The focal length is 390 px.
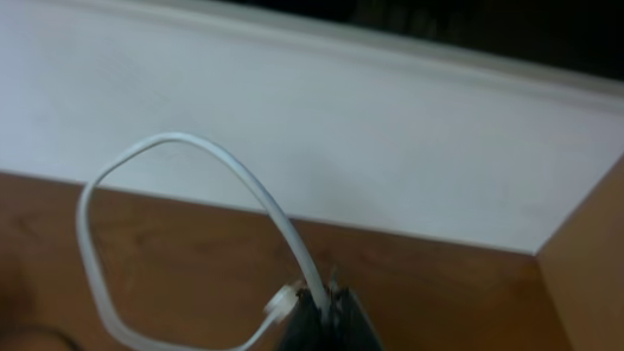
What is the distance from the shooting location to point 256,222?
75.8 centimetres

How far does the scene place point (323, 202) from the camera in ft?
2.458

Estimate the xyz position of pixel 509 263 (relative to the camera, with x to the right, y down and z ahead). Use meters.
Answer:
(0.411, 0.184, 0.786)

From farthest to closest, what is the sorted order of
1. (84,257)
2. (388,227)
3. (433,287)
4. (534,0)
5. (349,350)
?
(388,227) > (433,287) > (84,257) > (534,0) > (349,350)

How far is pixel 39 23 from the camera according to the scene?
55.1 centimetres

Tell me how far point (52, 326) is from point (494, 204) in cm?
76.4

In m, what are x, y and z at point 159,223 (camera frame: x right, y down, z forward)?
(-0.283, 0.090, 0.718)

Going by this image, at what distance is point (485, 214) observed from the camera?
0.745m

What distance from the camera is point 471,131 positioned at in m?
0.629

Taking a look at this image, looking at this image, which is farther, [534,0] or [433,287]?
[433,287]

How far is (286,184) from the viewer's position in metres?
0.724

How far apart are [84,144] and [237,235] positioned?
31.7 centimetres

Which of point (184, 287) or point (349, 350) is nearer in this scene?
point (349, 350)

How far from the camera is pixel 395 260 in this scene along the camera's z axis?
74.5cm

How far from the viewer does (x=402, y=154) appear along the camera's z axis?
667 mm

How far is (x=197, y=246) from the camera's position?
2.288 feet

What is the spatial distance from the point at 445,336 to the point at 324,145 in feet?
1.268

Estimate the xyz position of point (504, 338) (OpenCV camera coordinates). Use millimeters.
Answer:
(339, 287, 659)

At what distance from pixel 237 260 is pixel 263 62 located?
0.346 m

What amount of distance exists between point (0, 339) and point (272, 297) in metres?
0.385

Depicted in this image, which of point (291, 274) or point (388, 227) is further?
point (388, 227)

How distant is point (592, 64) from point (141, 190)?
0.815 metres

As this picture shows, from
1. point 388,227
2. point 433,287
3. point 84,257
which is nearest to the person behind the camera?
point 84,257
